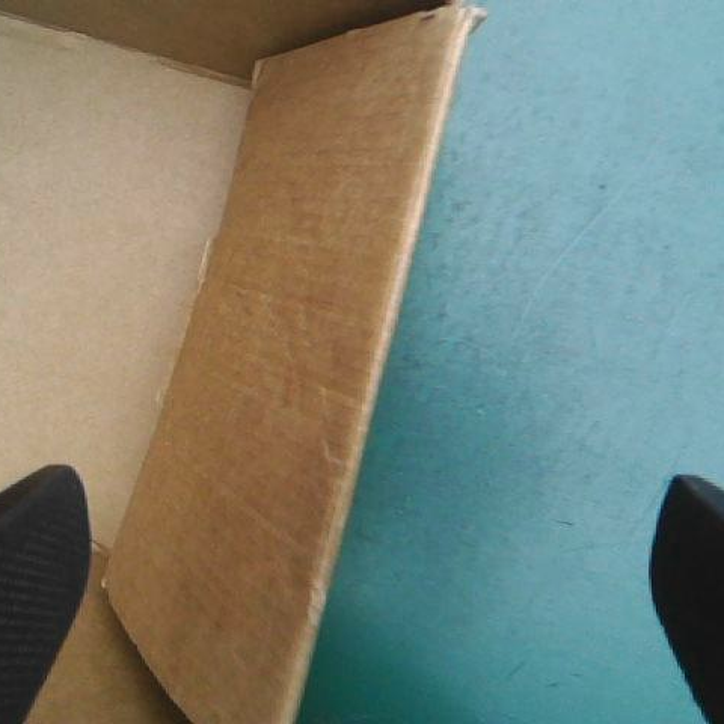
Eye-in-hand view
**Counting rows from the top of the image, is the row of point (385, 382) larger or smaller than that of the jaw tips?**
smaller

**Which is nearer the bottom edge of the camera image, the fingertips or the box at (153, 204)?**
the fingertips

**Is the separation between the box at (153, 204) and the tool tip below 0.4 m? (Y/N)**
Y

